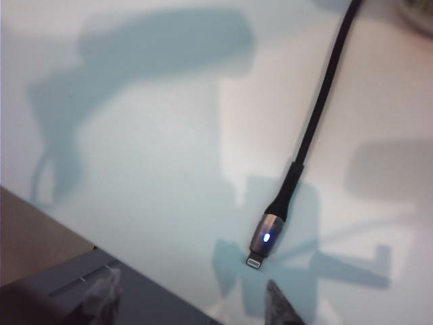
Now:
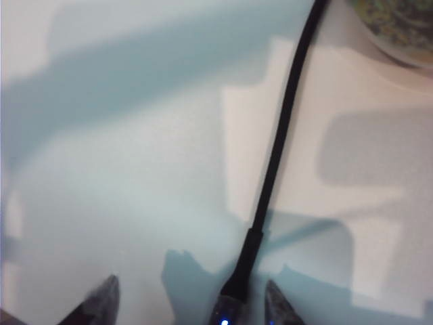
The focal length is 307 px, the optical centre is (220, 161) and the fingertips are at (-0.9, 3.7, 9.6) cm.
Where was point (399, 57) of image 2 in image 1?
[428, 26]
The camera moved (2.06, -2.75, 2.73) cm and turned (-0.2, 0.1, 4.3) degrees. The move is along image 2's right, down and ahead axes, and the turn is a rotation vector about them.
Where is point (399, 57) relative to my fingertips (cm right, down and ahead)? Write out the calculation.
Same point in image 1: (428, 26)
Lens distortion: small
Corrected for the turn = (428, 26) rotated by (0.2, -0.1, -4.3) degrees = (417, 10)
Parallax in y = 10 - 57 = -47 px
Pixels from centre = 10 - 161 = -151 px
Depth = (focal length · move down - pixels from centre · move ahead) / parallax = (307 · (-2.75) - (-151) · 2.73) / (-47) = (-844.25 - (-412.23)) / (-47) = -432.02 / (-47) = 9.2 cm
Right of the camera = (x - centre x) · depth / focal length = (399 - 220) · 9.2 / 307 = 5.4 cm
Down from the camera = (y - centre y) · depth / focal length = (57 - 161) · 9.2 / 307 = -3.1 cm
Offset = (right, down, depth) - fingertips = (5.4, -3.1, 9.2) - (-0.9, 3.7, 9.6) = (6.3, -6.8, -0.4) cm
Between the fingers? no
